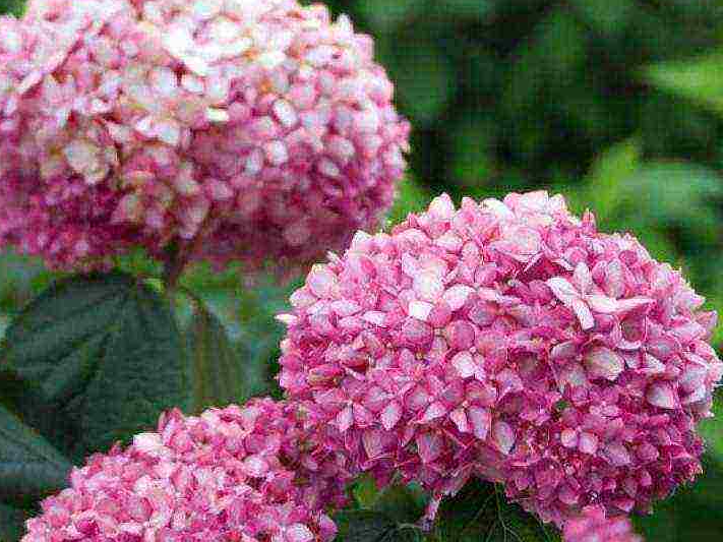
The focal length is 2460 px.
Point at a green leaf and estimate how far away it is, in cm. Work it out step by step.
Position in the image: (99, 356)
Opposite edges: (38, 297), (158, 415)
Size in the image = sqrt((158 - 38)**2 + (415 - 297)**2) = 168 px
True size ~ 5.8 cm
Depth = focal length * true size / size in the image = 2460 * 5.8 / 168 = 84.9 cm
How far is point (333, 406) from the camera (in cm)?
68.5
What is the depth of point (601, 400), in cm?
66.7
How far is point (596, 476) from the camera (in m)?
0.674
